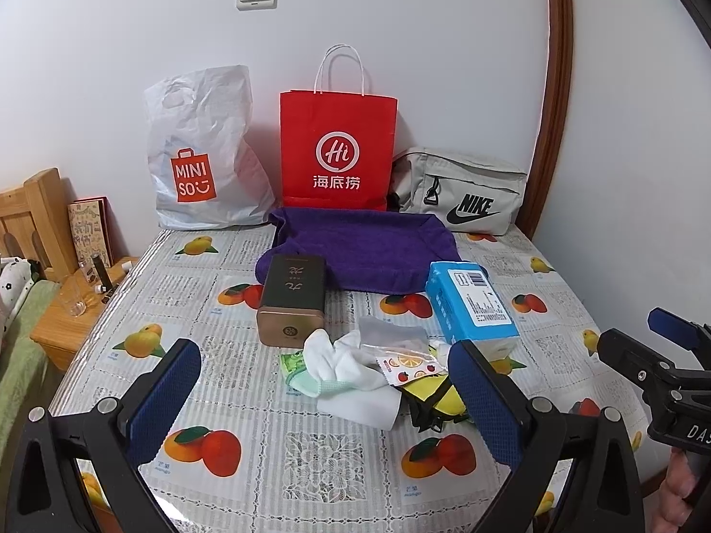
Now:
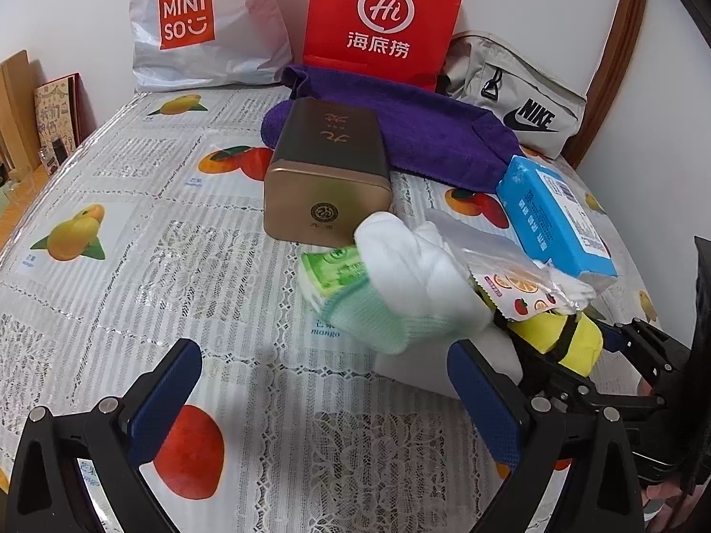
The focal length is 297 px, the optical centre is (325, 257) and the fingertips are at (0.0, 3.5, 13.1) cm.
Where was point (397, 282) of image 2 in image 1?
[318, 368]
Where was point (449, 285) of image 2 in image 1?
[346, 366]
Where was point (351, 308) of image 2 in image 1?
[297, 382]
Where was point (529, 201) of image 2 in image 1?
[440, 295]
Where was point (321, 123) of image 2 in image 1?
[286, 275]
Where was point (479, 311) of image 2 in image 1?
[368, 379]
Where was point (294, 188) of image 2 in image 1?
[272, 320]
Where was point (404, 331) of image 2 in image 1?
[324, 389]
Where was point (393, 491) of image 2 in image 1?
[330, 474]
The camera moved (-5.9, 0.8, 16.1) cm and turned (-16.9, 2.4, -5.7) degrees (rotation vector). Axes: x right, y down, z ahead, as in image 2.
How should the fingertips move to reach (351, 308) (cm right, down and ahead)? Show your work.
Same point in image 1: (297, 382)
Lens distortion: too large to triangulate
Estimated depth ≈ 14.2 cm
Right of the camera = (x − centre x) × depth ÷ focal length = (351 − 325) × 14.2 ÷ 297 = 1.2 cm
Down from the camera = (y − centre y) × depth ÷ focal length = (308 − 257) × 14.2 ÷ 297 = 2.4 cm
From the fingertips = (right, down, depth) − fingertips = (1.2, 2.4, 14.2) − (0.0, 3.5, 13.1) = (1.2, -1.1, 1.1) cm
Is that point where the fingertips would close? maybe
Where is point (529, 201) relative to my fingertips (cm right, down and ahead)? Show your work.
Same point in image 1: (440, 295)
Lens distortion: too large to triangulate
Estimated depth ≈ 24.4 cm
Right of the camera ≈ 20.6 cm
Down from the camera ≈ -5.7 cm
From the fingertips = (right, down, depth) − fingertips = (20.6, -5.7, 24.4) − (0.0, 3.5, 13.1) = (20.6, -9.2, 11.3) cm
Is that point where the fingertips would close? no
